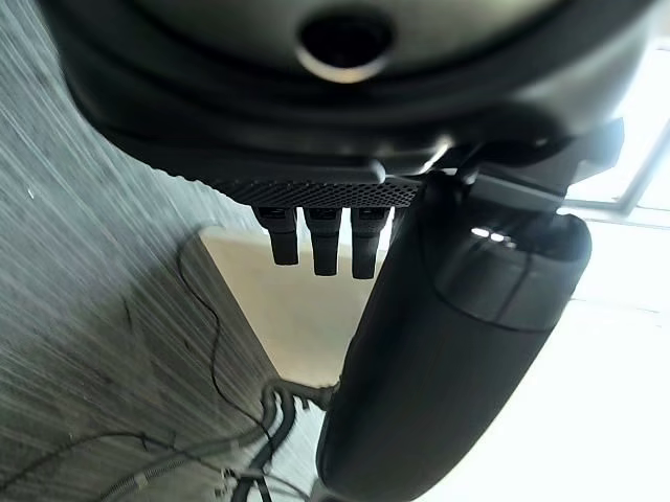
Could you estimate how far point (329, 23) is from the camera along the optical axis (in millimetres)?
42

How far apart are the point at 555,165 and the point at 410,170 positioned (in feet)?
0.104

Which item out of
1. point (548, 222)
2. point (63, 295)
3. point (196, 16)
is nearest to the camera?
point (196, 16)

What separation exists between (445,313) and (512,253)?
0.072 feet

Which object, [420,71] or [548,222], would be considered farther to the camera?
[548,222]

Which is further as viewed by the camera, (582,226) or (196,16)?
(582,226)

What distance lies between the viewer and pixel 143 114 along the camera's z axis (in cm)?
5.2

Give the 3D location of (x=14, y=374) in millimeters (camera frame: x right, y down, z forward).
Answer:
(-598, 201, 557)

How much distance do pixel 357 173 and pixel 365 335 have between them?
0.060 metres

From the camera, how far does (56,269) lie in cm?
59.5

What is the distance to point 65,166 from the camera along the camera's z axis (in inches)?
22.73

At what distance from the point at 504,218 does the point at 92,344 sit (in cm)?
85.1

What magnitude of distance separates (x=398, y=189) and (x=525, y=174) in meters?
0.052

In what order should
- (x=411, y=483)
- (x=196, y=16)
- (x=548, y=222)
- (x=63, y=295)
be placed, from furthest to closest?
(x=63, y=295) > (x=411, y=483) > (x=548, y=222) > (x=196, y=16)

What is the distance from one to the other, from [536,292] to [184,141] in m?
0.080

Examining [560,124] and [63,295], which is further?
[63,295]

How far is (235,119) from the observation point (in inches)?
2.05

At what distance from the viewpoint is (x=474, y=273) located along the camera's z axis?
0.247 feet

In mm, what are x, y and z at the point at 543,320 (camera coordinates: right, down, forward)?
(47, 14, 77)

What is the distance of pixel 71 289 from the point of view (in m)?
0.621

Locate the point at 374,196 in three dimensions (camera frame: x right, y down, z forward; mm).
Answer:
(10, -26, 122)

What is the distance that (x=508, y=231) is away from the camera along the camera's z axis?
0.073m

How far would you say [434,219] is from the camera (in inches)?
3.12
